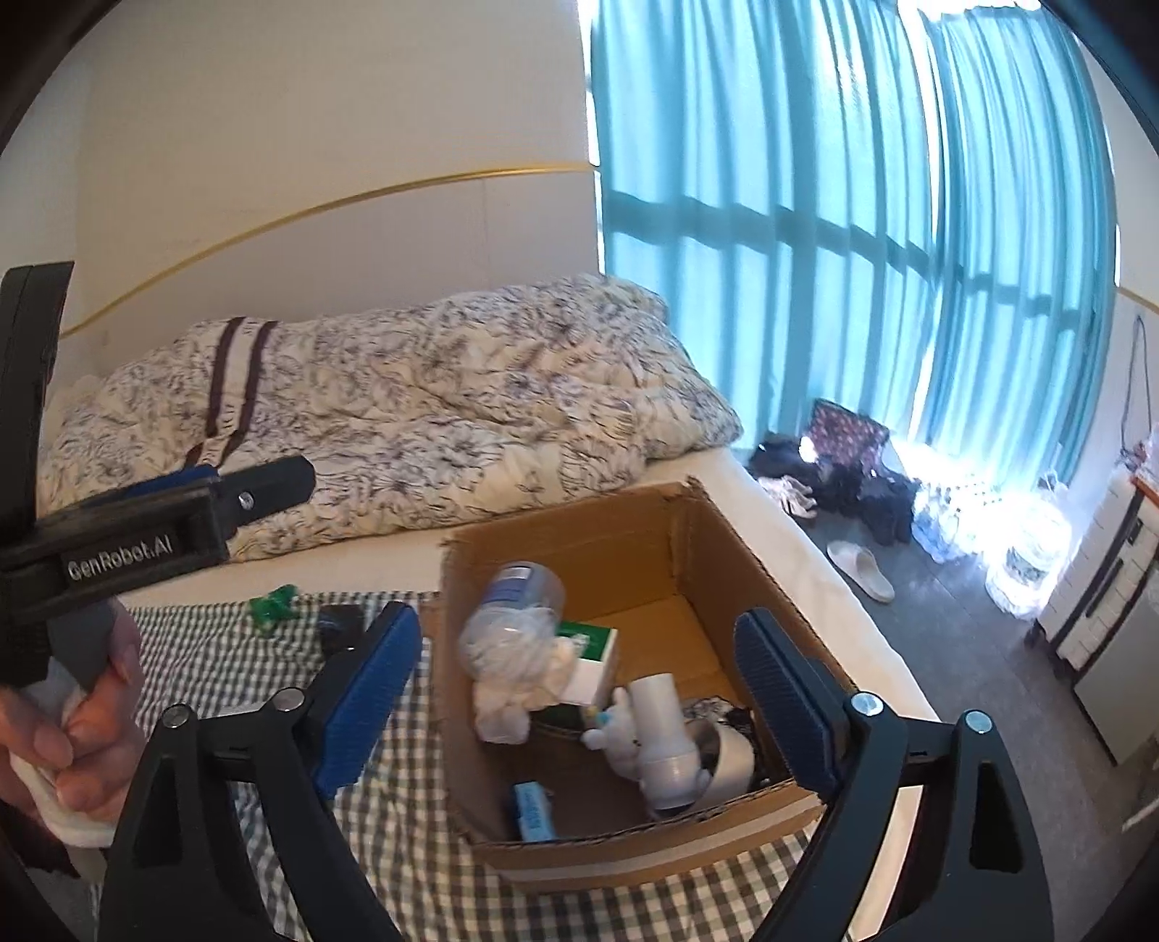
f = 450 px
Operator: Does the bottle near [508, 635] fall short of being as far from the camera as the white strip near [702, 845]?
Robot: no
Operator: If a line-scan sensor read this frame column by column starting from the right edge, which would it capture first, the bottle near [508, 635] or the white strip?
Robot: the white strip
Operator: If you rotated this photo by 180 degrees, would the white strip be the higher of the two, compared with the bottle near [508, 635]?
Robot: yes
Operator: To make 'the white strip is ___ the camera than the bottle near [508, 635]' true, which would you put in the blank, farther from or closer to?
Robot: closer to
Operator: Measuring each object's horizontal distance from the right edge of the image, which is farther, the bottle near [508, 635] or the white strip?
Robot: the bottle
